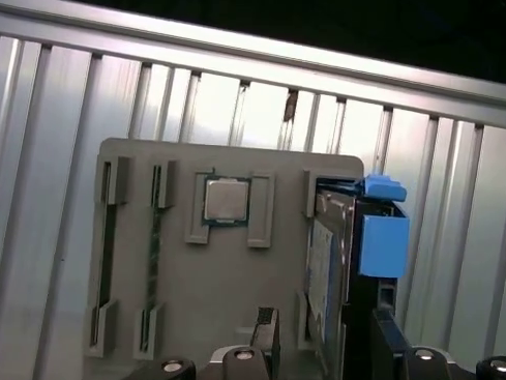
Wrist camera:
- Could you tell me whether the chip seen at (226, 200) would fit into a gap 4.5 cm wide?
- Yes
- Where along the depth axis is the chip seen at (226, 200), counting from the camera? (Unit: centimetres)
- Close to 31.3 cm.
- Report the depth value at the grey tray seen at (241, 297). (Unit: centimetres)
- Its depth is about 32.1 cm.
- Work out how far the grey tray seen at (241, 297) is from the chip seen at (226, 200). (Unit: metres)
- I get 0.078 m.
